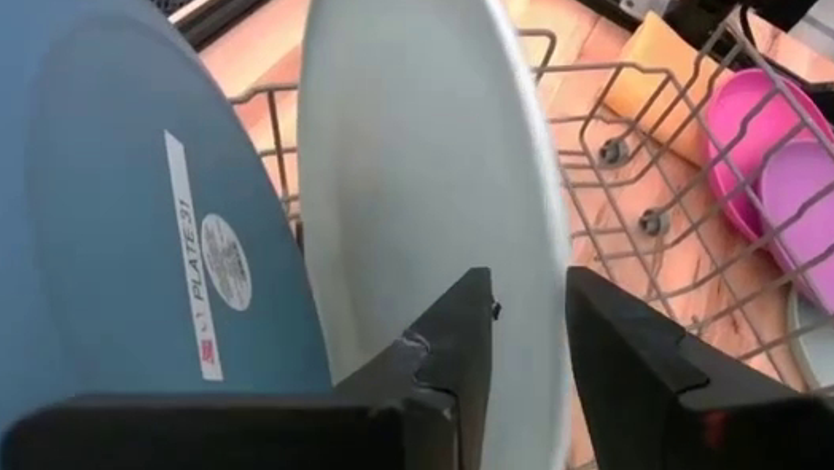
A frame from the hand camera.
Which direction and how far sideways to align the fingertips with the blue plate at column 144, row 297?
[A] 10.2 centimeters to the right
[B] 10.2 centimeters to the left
B

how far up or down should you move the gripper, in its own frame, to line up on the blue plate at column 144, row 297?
1.4 centimeters down

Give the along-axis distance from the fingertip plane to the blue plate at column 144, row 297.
2.3 centimeters

